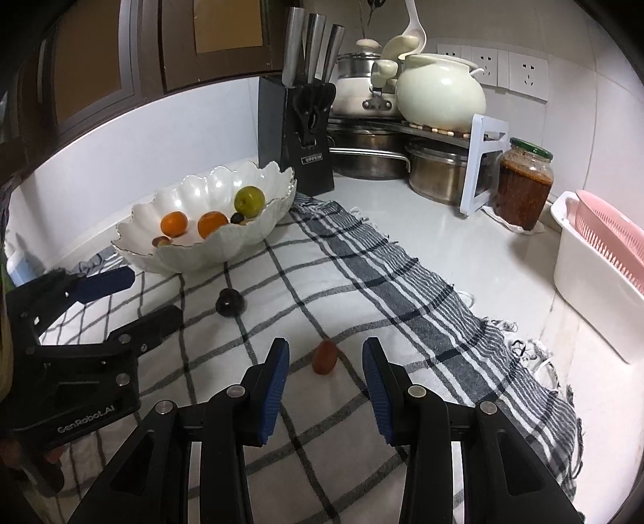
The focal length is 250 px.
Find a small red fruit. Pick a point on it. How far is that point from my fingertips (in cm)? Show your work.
Where the fingertips would meet: at (327, 346), depth ≈ 12.9 cm
Small red fruit: at (325, 356), depth ≈ 17.8 cm
Ahead = object depth − fingertip depth = 17.8 − 12.9 = 4.9 cm
Right of the fingertips ≈ -0.1 cm
Down from the fingertips ≈ 2.2 cm
Distance = √(ahead² + right² + down²) = √(4.9² + (-0.1)² + 2.2²) = 5.4 cm
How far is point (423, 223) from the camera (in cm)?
34.2
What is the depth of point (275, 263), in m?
0.285
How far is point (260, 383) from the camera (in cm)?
8.4
